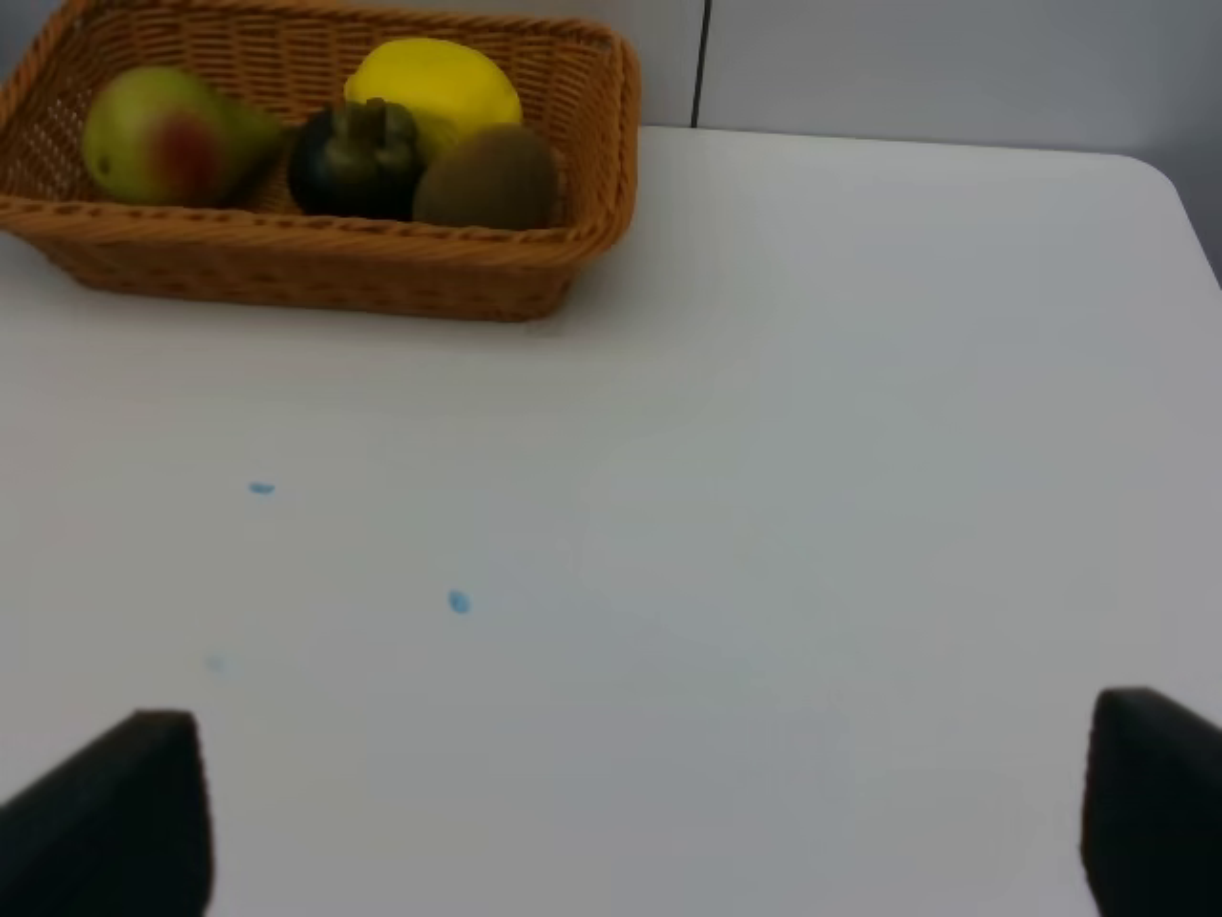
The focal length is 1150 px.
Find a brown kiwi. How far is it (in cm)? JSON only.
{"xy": [499, 180], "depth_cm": 55.7}
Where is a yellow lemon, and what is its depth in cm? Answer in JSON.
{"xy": [455, 94], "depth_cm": 59.6}
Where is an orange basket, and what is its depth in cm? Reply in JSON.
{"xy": [281, 56], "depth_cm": 64.7}
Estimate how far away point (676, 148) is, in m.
0.716
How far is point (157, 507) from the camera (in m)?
0.499
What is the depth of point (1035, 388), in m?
0.577
